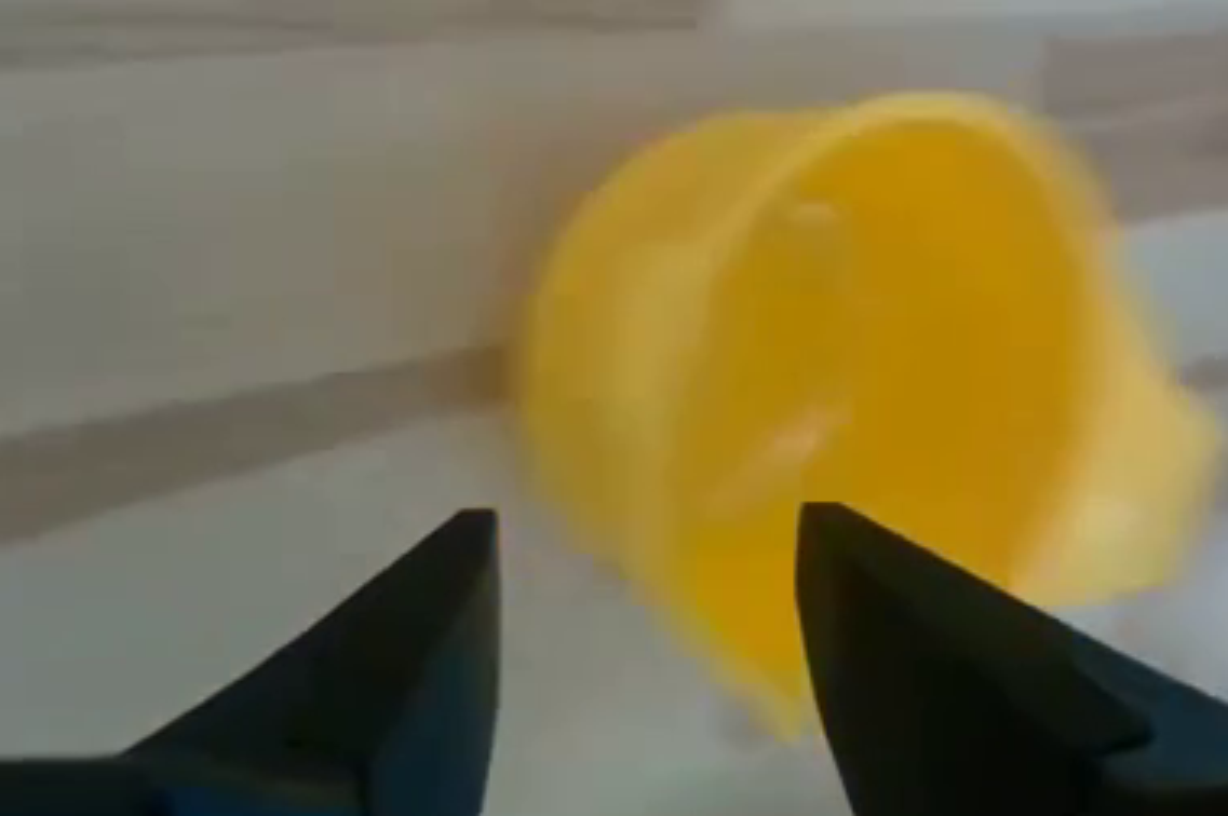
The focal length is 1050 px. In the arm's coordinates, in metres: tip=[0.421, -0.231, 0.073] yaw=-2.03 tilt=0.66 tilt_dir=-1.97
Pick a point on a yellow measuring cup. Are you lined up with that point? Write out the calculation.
Yellow measuring cup: pixel (834, 322)
Spot straight below the gripper: (391, 411)
Error right in the picture ≈ 0.064 m
Error up in the picture ≈ 0.008 m
Picture right, in the arm's axes = (cos(yaw), sin(yaw)) = (cos(-2.03), sin(-2.03)) = (-0.443, -0.896)
Picture up, in the arm's axes = (-sin(yaw), cos(yaw)) = (0.896, -0.443)
Move = error right × picture right + error up × picture up = 0.064 × (-0.443, -0.896) + 0.008 × (0.896, -0.443) = (-0.021, -0.061) m
Goal = tip + move = (0.421, -0.231) + (-0.021, -0.061) = (0.400, -0.292) m
Distance to move = √((-0.021)² + (-0.061)²) = 0.065 m
Lined up (within 0.02 m)? 0.065 ≥ 0.02, so no
